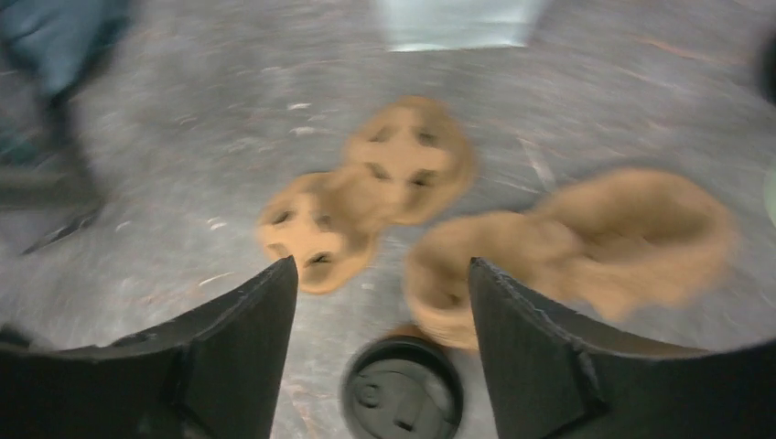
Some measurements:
With 0.56 m more along my pointing direction, would I still be short of the pale blue paper bag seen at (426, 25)? Yes or no? no
Tell me the along-axis distance from the gripper's tips to the brown pulp cup carrier seen at (591, 229). [metres] Depth-wise, along the approach, the brown pulp cup carrier seen at (591, 229) lies in front of the fingers by 0.112 m.
does the gripper's pointing line pass within 0.016 m of the pale blue paper bag
Yes or no? no
In this picture, the black lid seen at (403, 389) is left of the gripper or right? The black lid seen at (403, 389) is positioned to the gripper's right.
Should the end effector go left or right so it's aligned with the brown pulp cup carrier seen at (591, 229)? The side of the gripper that the brown pulp cup carrier seen at (591, 229) is on is the right.
